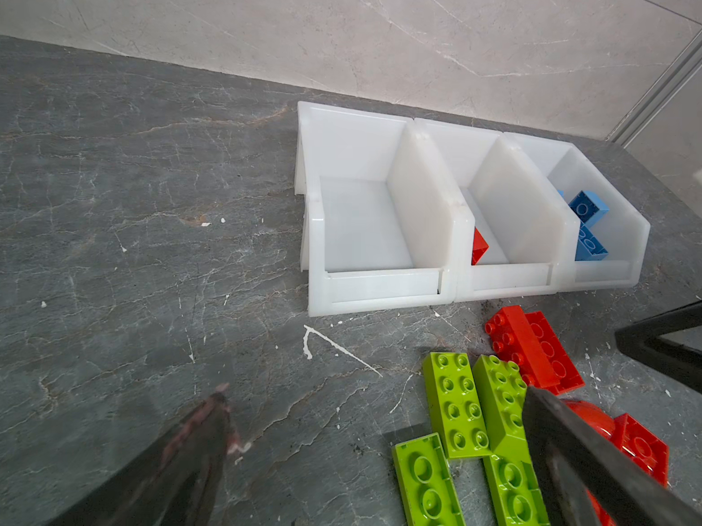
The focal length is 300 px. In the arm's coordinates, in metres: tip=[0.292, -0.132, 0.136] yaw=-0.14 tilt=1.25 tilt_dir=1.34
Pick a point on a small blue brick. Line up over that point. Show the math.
Small blue brick: pixel (588, 207)
Going straight down, the gripper lands at: (326, 485)
Error right in the picture: about 0.274 m
Error up in the picture: about 0.245 m
Picture right, in the arm's axes = (cos(yaw), sin(yaw)) = (cos(-0.14), sin(-0.14)) = (0.990, -0.140)
Picture up, in the arm's axes = (-sin(yaw), cos(yaw)) = (0.140, 0.990)
Move = error right * picture right + error up * picture up = 0.274 * (0.990, -0.140) + 0.245 * (0.140, 0.990) = (0.306, 0.204) m
New position = tip + move = (0.292, -0.132) + (0.306, 0.204) = (0.598, 0.072) m
Length of the move = sqrt(0.306^2 + 0.204^2) = 0.368 m
Lined up to begin with (within 0.02 m)? 0.368 >= 0.02, so no
